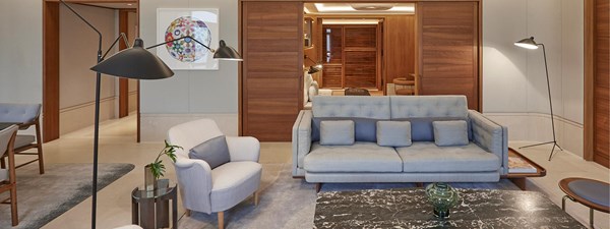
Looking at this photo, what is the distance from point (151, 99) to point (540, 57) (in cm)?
594

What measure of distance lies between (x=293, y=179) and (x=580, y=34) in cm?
411

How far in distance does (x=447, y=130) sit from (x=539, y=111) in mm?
2862

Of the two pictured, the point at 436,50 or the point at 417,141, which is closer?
the point at 417,141

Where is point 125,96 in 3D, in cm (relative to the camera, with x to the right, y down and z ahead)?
(-397, -40, 978)

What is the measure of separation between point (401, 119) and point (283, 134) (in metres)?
2.48

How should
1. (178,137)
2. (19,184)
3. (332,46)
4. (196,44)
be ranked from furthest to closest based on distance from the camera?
1. (332,46)
2. (196,44)
3. (19,184)
4. (178,137)

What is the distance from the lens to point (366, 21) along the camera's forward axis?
12336mm

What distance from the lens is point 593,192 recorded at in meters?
3.09

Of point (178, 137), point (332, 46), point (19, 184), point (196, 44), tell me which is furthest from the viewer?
point (332, 46)

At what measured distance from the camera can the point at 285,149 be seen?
255 inches

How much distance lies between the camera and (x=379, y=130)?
474 centimetres

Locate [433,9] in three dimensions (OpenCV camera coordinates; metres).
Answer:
(1.97, -1.60, 6.77)

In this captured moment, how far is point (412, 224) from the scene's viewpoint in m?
2.58

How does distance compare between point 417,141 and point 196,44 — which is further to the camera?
point 196,44

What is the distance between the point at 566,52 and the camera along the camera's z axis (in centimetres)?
602

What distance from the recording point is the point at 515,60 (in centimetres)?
671

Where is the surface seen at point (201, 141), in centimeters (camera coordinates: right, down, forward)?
(-94, 25, 401)

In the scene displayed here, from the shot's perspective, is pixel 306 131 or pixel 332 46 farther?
pixel 332 46

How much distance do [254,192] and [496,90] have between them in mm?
4541

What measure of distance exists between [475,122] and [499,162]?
730 millimetres

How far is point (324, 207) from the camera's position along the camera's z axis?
115 inches

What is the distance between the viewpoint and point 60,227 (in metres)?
3.46
